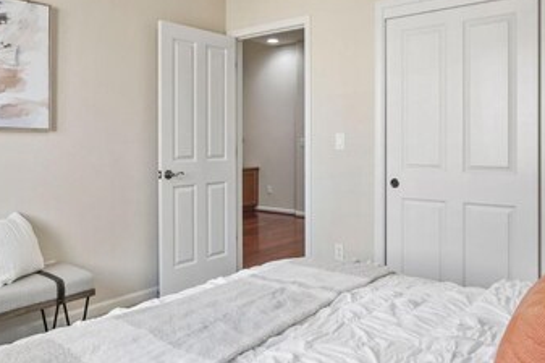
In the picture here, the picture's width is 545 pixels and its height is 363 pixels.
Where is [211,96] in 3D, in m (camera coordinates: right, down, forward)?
(-0.49, -0.70, 3.84)

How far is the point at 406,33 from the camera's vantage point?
308 cm

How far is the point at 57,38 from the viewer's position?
10.0 ft

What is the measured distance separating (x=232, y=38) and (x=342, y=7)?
106cm

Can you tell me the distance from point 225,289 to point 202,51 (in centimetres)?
239

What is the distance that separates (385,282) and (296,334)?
2.13 ft

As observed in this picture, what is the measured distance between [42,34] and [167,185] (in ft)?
4.24

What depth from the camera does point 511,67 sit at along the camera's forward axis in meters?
2.70

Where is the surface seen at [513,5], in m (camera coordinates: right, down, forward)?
(1.41, -1.02, 2.65)

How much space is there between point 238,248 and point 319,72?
5.48 feet

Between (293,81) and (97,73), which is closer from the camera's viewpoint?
(97,73)

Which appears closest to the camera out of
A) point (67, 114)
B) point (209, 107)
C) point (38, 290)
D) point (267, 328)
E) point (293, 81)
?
point (267, 328)

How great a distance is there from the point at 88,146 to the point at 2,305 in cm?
117

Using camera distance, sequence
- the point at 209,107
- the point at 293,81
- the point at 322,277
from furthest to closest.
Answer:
the point at 293,81 > the point at 209,107 > the point at 322,277

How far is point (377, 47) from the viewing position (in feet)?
10.5

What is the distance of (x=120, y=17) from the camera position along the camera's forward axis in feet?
11.1

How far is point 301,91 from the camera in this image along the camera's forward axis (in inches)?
280

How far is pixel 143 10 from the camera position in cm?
351

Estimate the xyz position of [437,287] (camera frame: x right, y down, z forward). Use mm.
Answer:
(665, 419, 1934)

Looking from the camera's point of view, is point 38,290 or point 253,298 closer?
point 253,298

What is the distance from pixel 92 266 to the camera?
3.36 meters

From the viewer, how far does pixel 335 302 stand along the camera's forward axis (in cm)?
177
